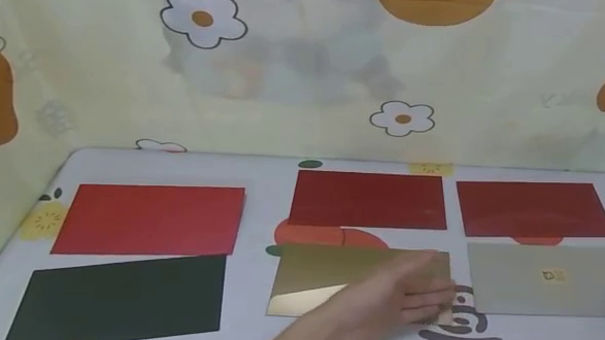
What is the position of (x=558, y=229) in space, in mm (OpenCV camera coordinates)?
(363, 99, 683)

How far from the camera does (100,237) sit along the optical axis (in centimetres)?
71.5

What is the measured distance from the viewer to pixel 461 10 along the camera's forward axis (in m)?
0.509

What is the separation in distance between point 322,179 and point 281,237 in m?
0.129

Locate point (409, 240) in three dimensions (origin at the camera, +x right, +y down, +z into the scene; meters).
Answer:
(0.146, 0.108, 0.690)

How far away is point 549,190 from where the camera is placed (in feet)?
2.434

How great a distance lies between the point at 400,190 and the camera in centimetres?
76.2

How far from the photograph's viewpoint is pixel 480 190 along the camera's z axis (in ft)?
2.448

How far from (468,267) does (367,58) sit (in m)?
0.331

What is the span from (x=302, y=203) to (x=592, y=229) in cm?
42.4

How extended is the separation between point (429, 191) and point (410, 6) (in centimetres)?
34.1

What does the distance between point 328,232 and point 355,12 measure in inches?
13.17

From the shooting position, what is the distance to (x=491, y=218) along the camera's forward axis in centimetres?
71.0

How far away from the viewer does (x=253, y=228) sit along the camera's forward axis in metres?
0.722

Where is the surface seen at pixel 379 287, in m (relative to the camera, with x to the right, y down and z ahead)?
(0.075, 0.126, 0.498)

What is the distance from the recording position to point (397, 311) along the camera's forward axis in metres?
0.560

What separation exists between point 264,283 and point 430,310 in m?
0.208

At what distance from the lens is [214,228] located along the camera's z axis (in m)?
0.720
